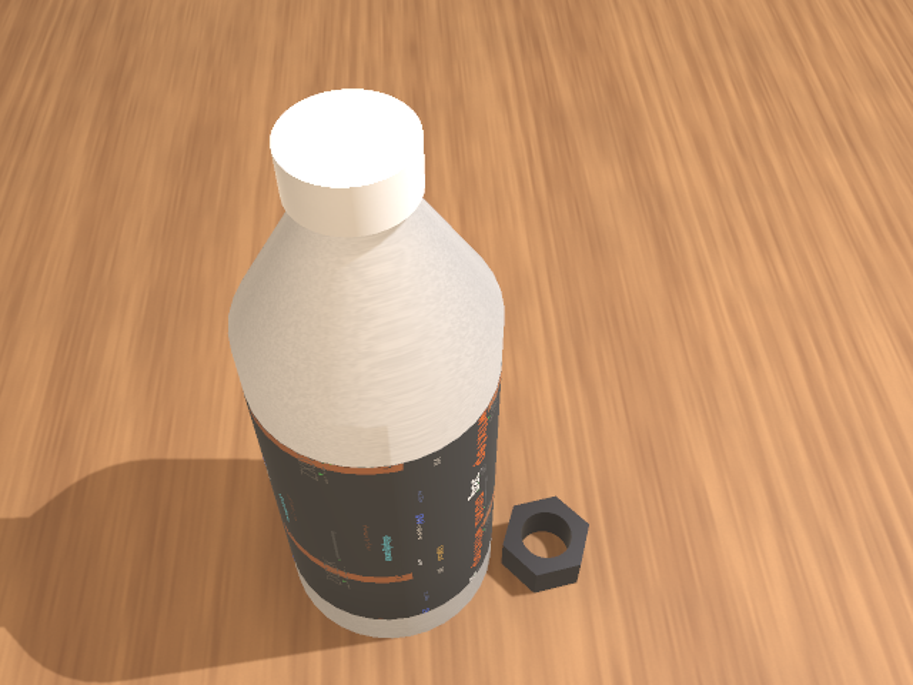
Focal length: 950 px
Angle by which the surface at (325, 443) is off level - 90°
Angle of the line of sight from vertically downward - 39°
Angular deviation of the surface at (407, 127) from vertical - 90°
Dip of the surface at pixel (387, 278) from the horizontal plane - 60°
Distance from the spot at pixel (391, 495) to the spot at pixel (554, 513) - 4 in
